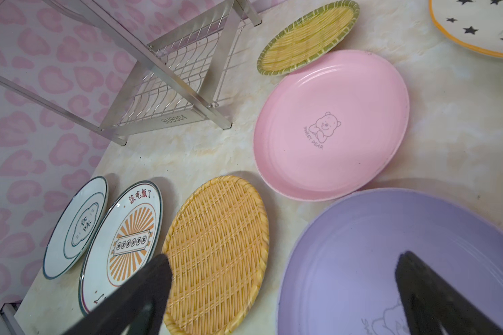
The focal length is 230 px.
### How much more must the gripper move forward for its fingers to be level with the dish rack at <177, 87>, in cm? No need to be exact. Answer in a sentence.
The approach depth from the fingertips to the dish rack at <177, 87> is about 26 cm.

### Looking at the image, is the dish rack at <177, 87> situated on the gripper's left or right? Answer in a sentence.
From the hand's current position, the dish rack at <177, 87> is to the left.

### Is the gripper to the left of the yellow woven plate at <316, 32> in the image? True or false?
true

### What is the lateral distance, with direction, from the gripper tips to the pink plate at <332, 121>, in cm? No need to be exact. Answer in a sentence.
Lining my fingers up with the pink plate at <332, 121> takes a sideways move of 7 cm to the right.

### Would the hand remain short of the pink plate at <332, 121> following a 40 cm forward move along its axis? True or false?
false

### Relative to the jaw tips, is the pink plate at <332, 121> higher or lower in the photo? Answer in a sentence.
The pink plate at <332, 121> is higher in the photo.

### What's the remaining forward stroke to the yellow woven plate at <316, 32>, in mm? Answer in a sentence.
Ignoring sideways offset, the yellow woven plate at <316, 32> is ahead of the fingertips along the gripper's axis by 358 mm.

